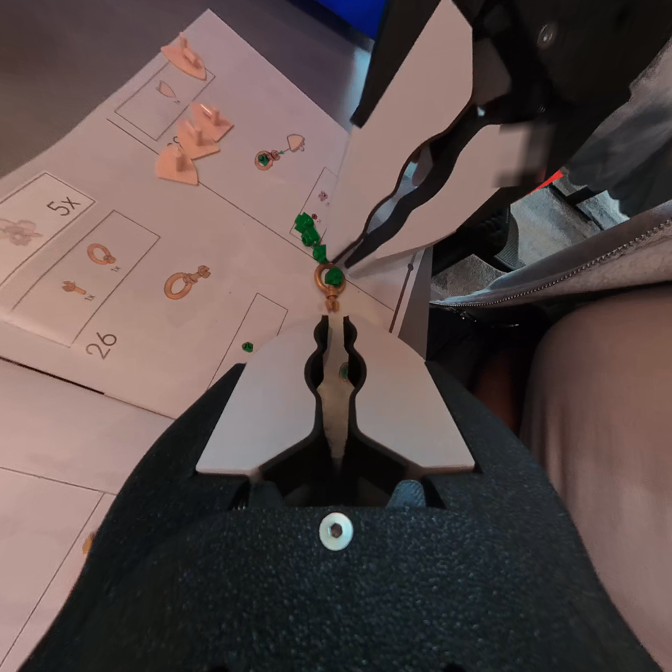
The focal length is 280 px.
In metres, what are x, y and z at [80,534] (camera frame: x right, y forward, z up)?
(-0.084, 0.092, -0.065)

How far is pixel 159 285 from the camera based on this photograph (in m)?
0.117

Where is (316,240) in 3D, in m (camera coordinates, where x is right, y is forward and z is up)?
(-0.011, 0.152, 0.051)

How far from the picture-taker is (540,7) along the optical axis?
0.085 m

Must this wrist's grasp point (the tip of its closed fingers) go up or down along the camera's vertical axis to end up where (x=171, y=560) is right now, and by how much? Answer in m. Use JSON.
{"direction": "down", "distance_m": 0.046}

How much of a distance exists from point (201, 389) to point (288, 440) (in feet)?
0.212

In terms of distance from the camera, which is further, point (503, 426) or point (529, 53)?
point (529, 53)

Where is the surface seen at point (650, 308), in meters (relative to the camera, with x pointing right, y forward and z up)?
(0.196, 0.176, 0.017)

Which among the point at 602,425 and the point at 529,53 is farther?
the point at 602,425

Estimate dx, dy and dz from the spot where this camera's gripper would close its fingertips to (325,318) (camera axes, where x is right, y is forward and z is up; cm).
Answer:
(-0.5, -2.2, -0.1)

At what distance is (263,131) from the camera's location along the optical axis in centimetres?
15.4

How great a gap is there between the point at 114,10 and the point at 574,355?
0.311m

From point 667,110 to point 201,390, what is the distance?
1.052 ft

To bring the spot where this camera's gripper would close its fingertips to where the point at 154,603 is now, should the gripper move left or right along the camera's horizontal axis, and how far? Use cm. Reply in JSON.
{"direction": "left", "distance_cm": 2.7}

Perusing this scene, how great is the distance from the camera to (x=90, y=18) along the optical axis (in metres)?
0.122

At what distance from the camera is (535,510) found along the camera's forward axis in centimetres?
5.6

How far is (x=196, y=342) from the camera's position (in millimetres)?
119

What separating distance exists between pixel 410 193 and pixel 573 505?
19.3cm

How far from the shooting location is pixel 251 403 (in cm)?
8.0

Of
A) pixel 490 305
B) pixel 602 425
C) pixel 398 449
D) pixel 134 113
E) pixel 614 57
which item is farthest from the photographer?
pixel 490 305

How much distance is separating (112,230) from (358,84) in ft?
0.627

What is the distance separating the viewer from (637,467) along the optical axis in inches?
5.69

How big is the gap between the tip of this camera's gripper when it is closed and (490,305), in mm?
183

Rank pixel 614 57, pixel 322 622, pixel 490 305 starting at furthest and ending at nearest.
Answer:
1. pixel 490 305
2. pixel 614 57
3. pixel 322 622

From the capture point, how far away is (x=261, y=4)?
169mm
